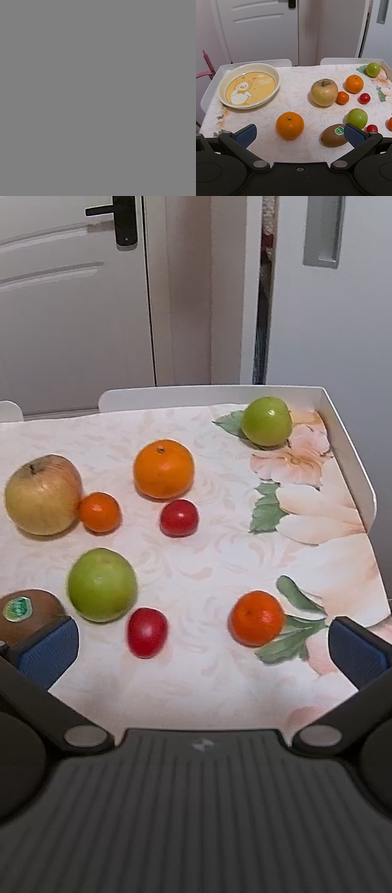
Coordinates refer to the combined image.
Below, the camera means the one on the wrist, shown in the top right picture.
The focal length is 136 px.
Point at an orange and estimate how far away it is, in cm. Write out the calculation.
Location: (290, 124)
Opposite edges: (280, 135), (299, 115)
Size in the image = sqrt((299 - 280)**2 + (135 - 115)**2) = 28 px
True size ~ 5.9 cm
Distance = focal length * true size / size in the image = 136 * 5.9 / 28 = 28.7 cm
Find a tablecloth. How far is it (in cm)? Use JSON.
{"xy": [302, 84], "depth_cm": 41.7}
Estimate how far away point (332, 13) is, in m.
0.75
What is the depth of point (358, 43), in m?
0.51
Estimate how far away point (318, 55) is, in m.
1.34
